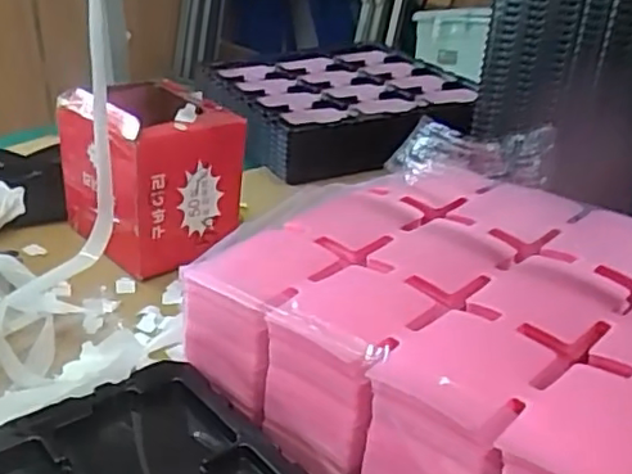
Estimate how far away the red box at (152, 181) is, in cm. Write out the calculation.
Opposite edges: (149, 80), (149, 279)
Real size ~ 20.9 cm
Apparent size = 279 - 80 = 199 px
Focal length ~ 720 px
Depth = focal length * real size / apparent size = 720 * 20.9 / 199 = 75.6 cm
